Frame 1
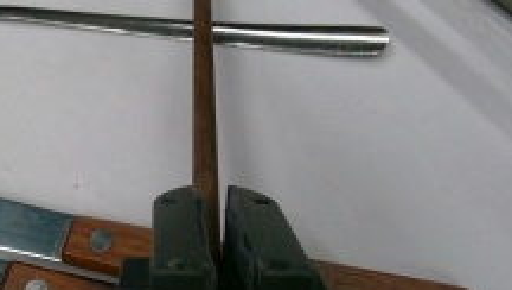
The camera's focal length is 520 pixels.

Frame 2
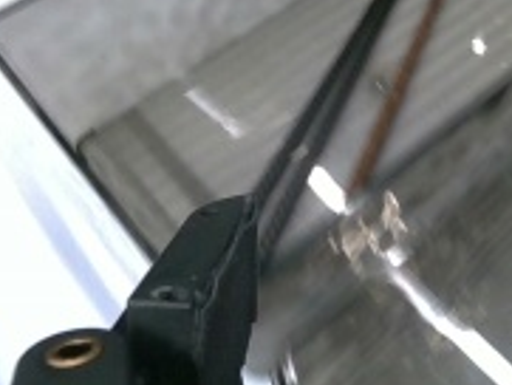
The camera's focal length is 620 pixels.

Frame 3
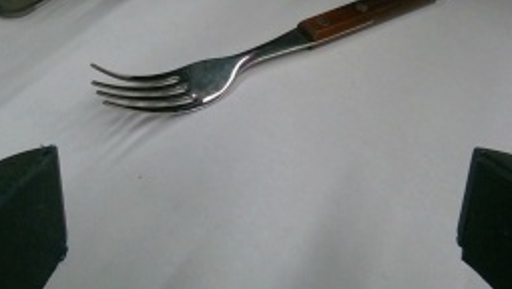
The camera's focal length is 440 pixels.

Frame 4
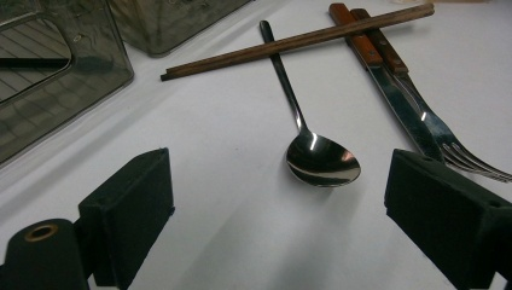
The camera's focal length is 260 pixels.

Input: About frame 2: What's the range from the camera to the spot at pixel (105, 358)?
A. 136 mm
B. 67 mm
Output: B
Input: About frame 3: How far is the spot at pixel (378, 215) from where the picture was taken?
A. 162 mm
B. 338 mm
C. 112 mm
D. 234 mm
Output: A
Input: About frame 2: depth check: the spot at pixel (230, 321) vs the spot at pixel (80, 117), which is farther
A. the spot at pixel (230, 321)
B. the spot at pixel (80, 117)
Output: B
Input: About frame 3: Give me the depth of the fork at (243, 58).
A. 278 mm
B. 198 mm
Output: B
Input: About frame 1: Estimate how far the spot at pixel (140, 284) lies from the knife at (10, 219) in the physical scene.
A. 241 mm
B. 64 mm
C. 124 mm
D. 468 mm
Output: B
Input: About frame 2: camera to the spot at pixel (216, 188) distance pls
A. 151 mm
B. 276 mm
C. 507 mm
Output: B
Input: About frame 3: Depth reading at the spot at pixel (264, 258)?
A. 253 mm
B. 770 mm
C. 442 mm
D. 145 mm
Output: D
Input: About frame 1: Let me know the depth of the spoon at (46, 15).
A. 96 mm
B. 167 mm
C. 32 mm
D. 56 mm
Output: B
